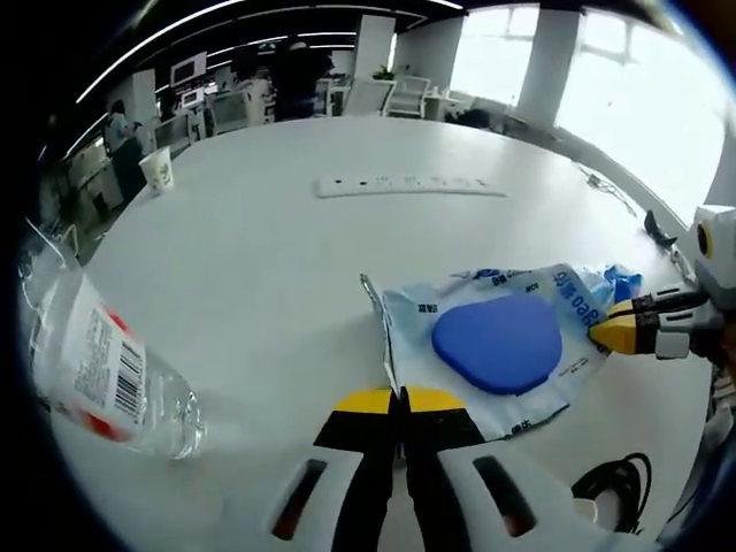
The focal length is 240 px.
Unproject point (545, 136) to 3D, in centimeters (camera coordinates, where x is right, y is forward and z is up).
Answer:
(141.6, 159.2, 133.9)

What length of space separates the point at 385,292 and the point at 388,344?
3.6 cm

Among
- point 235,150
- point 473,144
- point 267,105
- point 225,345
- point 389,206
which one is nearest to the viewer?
point 225,345

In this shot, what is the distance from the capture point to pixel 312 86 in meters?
1.569

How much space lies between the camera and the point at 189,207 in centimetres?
24.6

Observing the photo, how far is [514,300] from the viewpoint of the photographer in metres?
0.176

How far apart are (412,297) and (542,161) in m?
0.821

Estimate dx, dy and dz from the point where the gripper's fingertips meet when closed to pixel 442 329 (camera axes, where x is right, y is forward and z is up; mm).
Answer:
(36, 29, 20)

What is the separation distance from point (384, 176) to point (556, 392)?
0.330 metres

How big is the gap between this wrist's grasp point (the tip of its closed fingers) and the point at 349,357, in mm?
33

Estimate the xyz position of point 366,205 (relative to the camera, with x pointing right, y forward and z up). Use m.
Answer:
(-0.028, 0.269, 0.088)

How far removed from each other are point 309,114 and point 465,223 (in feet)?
7.435

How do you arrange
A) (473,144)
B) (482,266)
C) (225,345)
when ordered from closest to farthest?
(225,345), (482,266), (473,144)

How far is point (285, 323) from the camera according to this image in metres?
0.156

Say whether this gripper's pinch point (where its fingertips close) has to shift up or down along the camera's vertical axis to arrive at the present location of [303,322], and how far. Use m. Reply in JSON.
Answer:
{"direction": "up", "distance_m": 0.023}

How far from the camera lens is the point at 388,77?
7.558 feet

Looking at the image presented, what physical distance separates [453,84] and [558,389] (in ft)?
14.806

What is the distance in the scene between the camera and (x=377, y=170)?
343mm

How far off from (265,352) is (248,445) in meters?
0.063

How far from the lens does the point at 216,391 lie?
11.4 centimetres

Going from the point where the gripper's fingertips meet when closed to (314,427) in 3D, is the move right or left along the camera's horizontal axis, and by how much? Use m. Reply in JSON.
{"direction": "left", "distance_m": 0.040}

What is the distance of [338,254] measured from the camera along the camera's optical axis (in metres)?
0.208

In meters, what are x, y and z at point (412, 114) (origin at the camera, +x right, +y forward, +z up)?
(0.265, 2.520, 2.109)

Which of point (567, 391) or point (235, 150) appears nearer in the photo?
point (567, 391)

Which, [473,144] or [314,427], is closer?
[314,427]

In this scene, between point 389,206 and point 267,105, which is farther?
point 267,105

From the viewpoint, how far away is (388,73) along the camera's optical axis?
2283 millimetres
